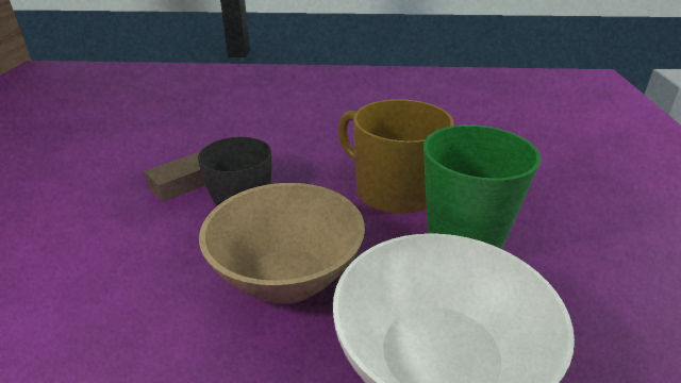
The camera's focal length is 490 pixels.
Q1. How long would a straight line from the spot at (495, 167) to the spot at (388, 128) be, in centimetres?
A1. 13.9

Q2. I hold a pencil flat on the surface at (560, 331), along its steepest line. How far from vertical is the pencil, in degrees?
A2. 14

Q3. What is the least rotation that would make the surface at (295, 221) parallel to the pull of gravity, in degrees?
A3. 34

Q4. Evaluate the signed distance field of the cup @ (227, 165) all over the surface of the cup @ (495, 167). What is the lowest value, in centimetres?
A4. 15.3

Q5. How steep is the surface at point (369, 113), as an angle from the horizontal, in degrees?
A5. 88

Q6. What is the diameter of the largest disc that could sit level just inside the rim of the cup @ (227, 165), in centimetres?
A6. 6.9

